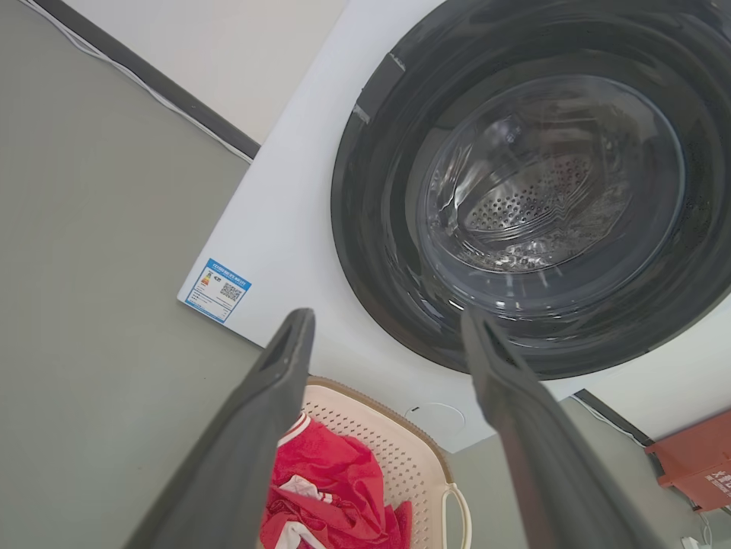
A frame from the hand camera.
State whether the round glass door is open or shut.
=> shut
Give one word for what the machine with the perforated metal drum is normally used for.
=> washing
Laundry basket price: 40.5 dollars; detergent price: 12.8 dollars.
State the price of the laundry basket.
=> 40.5 dollars
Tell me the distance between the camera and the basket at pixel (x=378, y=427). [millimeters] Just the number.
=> 595
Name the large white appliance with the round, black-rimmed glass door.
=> washing machine
